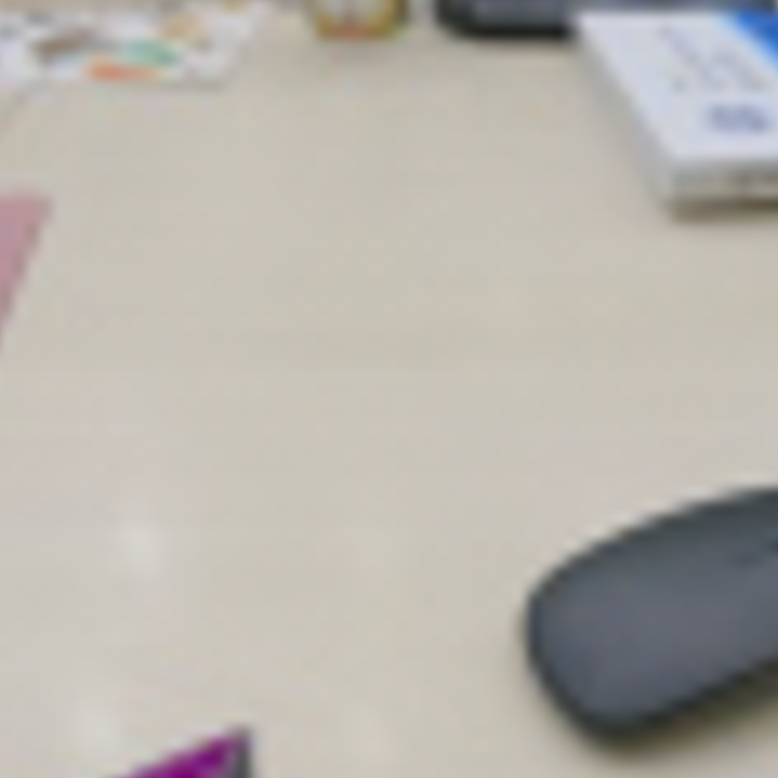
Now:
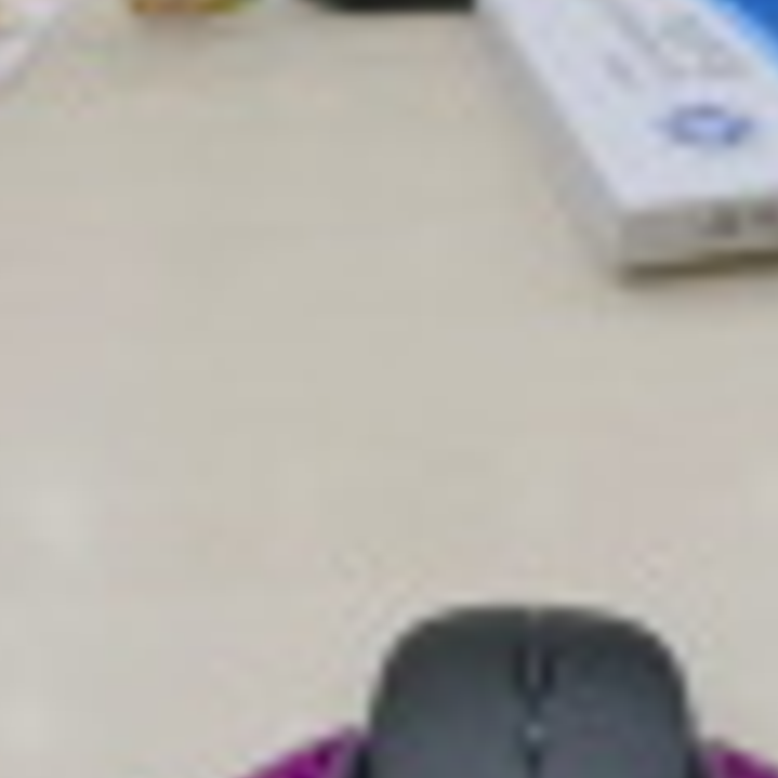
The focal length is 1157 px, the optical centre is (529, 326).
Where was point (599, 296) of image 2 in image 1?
[656, 227]
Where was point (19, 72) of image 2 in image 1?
[229, 72]
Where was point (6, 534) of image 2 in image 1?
[266, 337]
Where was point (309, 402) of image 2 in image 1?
[464, 274]
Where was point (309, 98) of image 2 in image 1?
[453, 99]
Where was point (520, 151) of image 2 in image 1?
[606, 138]
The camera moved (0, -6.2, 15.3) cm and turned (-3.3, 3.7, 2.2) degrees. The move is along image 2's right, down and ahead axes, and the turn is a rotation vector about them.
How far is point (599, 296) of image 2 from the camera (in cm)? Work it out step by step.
Same point in image 1: (656, 227)
Lens distortion: small
Corrected for the turn = (656, 227) rotated by (3.3, -3.7, -2.2) degrees = (576, 157)
Disparity in y = 157 - 296 = -139 px
Pixels from centre = 157 - 326 = -169 px
Depth = (focal length × move down - pixels from centre × move ahead) / disparity = (1157 × (-6.2) - (-169) × 15.3) / (-139) = (-7173.4 - (-2585.7)) / (-139) = -4587.7 / (-139) = 33.0 cm
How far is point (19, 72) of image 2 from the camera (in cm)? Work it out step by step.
Same point in image 1: (229, 72)
Lens distortion: too large to triangulate
Depth ≈ 43.8 cm
